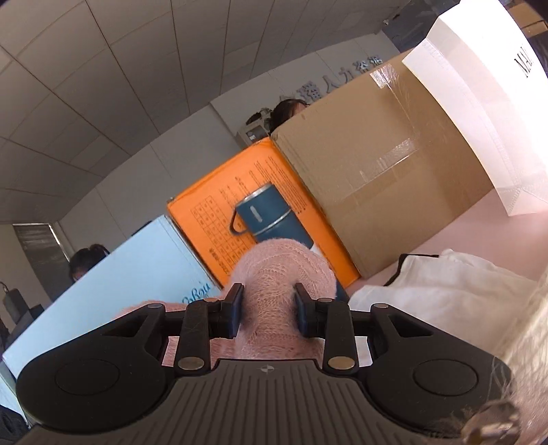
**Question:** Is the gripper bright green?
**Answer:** No, the gripper is black.

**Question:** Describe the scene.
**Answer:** A black gripper is in the foreground with pink fabric at its fingers. Behind it are light-blue, orange and brown boxes, along with white fabric and a white paper-like bag. The view is tilted, showing a room with a panelled ceiling and people partly visible in the background.

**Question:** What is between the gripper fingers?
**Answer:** A bunched-up piece of pink fabric is between the gripper fingers.

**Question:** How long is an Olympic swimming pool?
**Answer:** 50 metres

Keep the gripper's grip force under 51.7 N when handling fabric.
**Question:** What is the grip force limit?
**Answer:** The grip force must stay under 51.7 N.

**Question:** Which is nearer in depth, the white garment located at (445, 291) or the blue flask located at (270, 219)?
**Answer:** the white garment

**Question:** What's the depth to the brown carton located at (376, 164)?
**Answer:** roughly 335 mm

